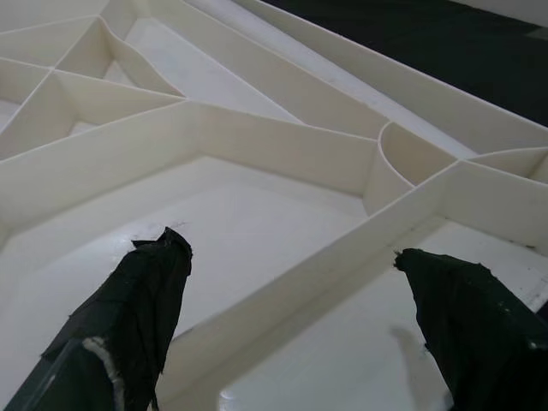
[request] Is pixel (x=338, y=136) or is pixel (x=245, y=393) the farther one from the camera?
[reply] pixel (x=338, y=136)
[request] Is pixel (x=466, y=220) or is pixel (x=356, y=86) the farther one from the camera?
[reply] pixel (x=356, y=86)
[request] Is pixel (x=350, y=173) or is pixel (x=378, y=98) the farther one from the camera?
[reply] pixel (x=378, y=98)
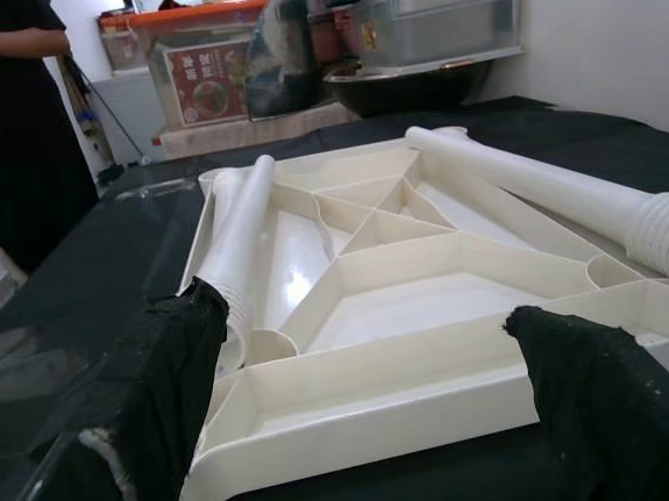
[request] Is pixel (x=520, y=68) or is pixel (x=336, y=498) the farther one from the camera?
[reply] pixel (x=520, y=68)
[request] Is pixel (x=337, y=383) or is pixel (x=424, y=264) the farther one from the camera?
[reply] pixel (x=424, y=264)
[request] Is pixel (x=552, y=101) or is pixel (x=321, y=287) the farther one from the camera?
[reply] pixel (x=552, y=101)
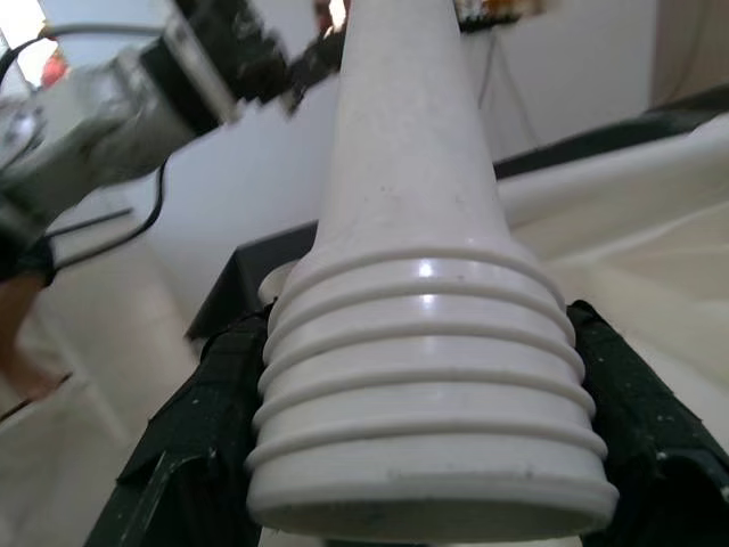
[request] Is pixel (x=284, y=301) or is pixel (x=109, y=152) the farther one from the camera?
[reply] pixel (x=109, y=152)
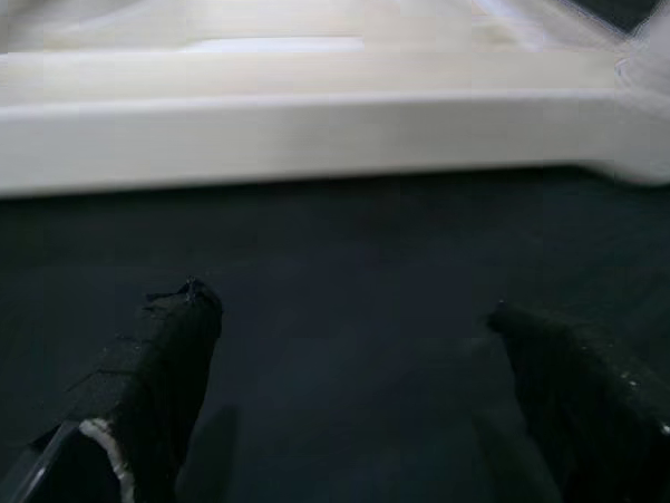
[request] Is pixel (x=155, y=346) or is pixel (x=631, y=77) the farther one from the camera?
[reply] pixel (x=631, y=77)
